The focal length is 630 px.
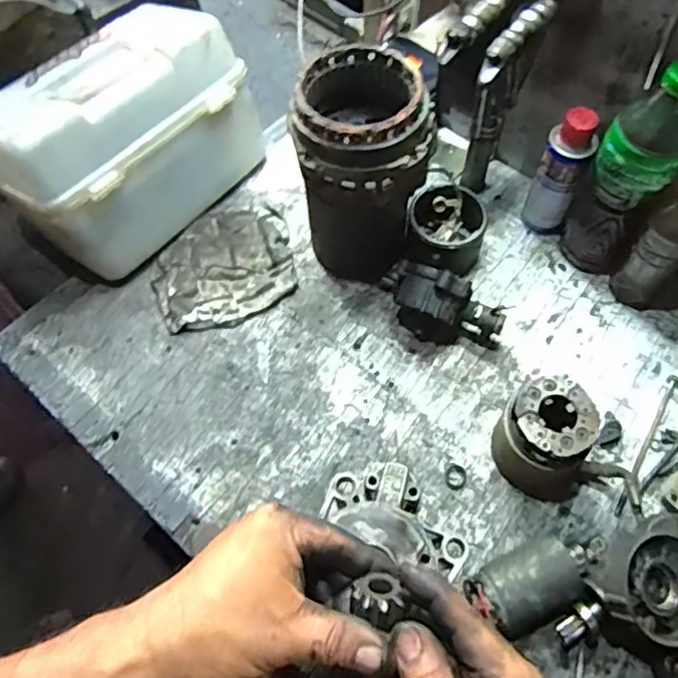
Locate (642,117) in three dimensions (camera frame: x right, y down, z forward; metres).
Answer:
(0.275, -0.200, 0.531)

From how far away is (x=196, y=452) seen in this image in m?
0.65

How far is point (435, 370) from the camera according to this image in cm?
67.4

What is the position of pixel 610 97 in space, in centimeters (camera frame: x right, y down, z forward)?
(28.1, -25.0, 60.7)

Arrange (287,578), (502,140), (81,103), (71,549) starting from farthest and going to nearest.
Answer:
(71,549) > (502,140) > (81,103) > (287,578)

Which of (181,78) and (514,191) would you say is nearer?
(181,78)

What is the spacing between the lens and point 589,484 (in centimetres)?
61.4

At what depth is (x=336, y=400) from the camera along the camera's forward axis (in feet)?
2.17

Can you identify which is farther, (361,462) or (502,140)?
(502,140)

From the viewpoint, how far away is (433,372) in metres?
0.67

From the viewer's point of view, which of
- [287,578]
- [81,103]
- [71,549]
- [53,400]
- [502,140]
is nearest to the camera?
[287,578]

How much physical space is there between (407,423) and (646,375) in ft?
0.86

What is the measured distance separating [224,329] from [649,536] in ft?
1.50

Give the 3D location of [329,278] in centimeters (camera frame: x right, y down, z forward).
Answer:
(-1.0, -7.3, 73.1)

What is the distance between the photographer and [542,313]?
2.281 ft

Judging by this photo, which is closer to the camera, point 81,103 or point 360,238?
point 81,103

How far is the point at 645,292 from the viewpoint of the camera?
2.198 ft

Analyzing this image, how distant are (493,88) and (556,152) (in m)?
0.10

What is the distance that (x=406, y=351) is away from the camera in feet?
2.25

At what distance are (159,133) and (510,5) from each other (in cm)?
37.6

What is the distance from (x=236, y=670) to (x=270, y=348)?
0.38m

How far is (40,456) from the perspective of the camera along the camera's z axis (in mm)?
1504

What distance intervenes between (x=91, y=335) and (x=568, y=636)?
21.59 inches
